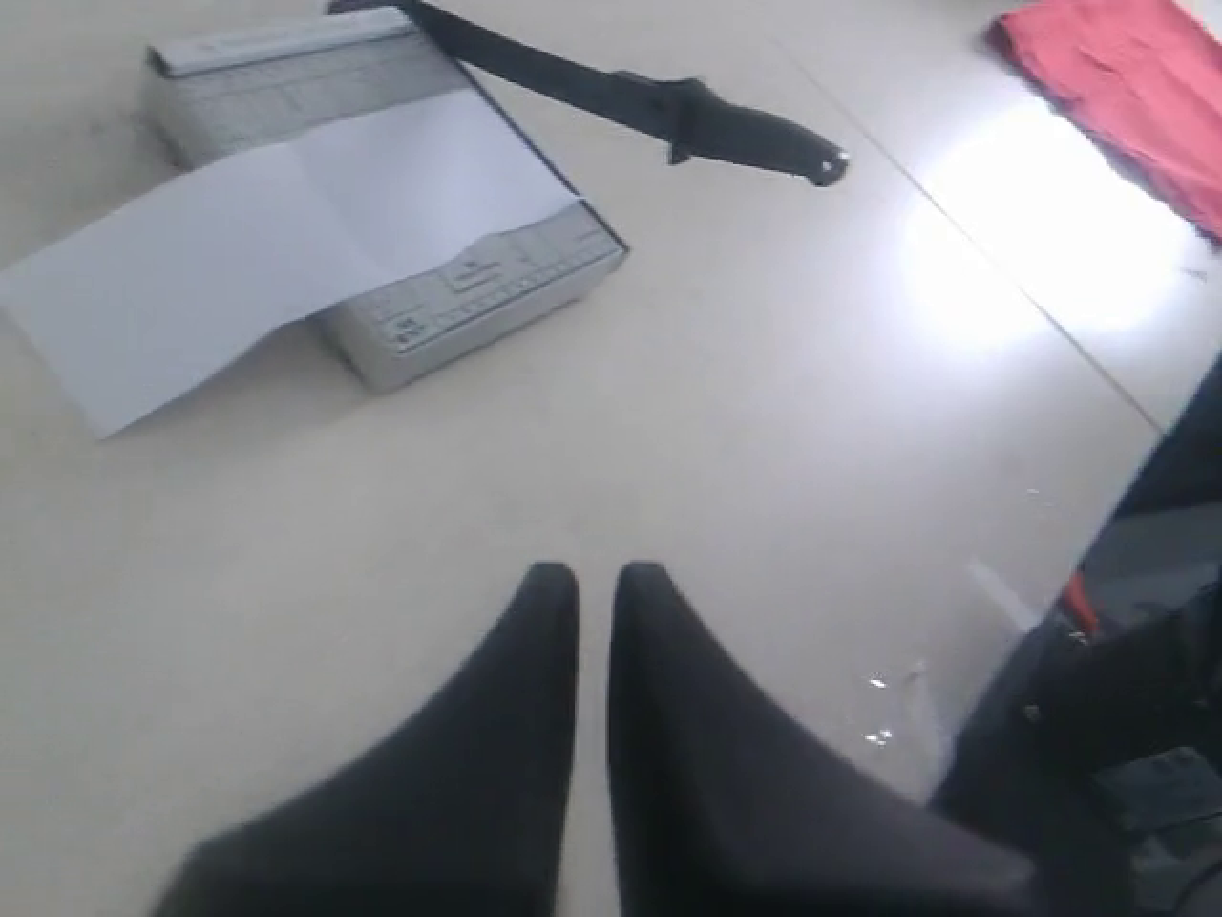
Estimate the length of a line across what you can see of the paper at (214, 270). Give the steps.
Real size: about 29.3 cm
Opposite edges: (42, 356), (508, 126)
Size in the image = sqrt((508 - 42)^2 + (356 - 126)^2) = 520 px
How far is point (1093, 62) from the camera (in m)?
1.17
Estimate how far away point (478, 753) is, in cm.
7.1
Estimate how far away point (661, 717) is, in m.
0.08
